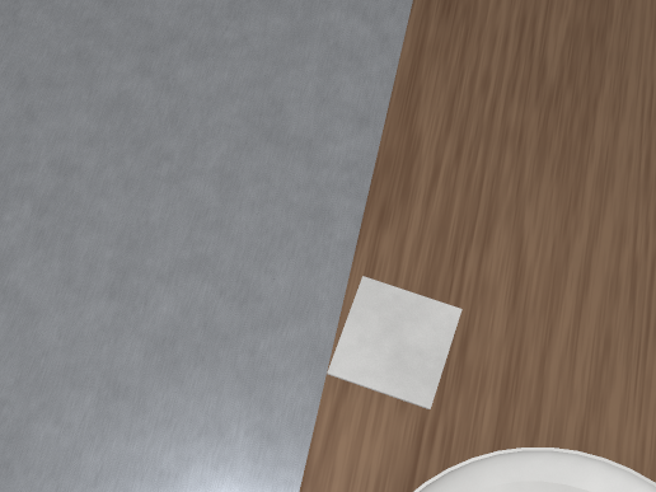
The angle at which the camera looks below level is 69 deg.
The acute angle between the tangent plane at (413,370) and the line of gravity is 90 deg.
